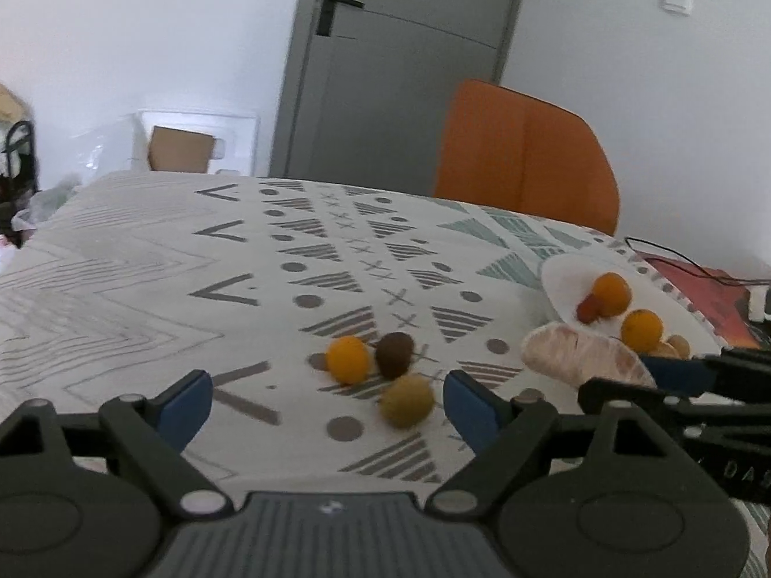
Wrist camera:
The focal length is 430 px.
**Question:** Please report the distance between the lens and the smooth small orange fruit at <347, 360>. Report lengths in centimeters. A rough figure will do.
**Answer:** Approximately 22 cm.

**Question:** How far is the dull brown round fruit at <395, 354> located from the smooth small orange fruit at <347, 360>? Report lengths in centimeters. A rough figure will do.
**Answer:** Approximately 3 cm.

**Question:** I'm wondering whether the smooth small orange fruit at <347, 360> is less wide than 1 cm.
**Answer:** No.

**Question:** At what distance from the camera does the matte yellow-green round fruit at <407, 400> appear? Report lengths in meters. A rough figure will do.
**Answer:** Approximately 0.20 m.

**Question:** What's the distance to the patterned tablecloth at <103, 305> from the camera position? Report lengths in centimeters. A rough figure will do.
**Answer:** Approximately 24 cm.

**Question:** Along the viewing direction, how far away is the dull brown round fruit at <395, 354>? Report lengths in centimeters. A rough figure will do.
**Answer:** Approximately 23 cm.

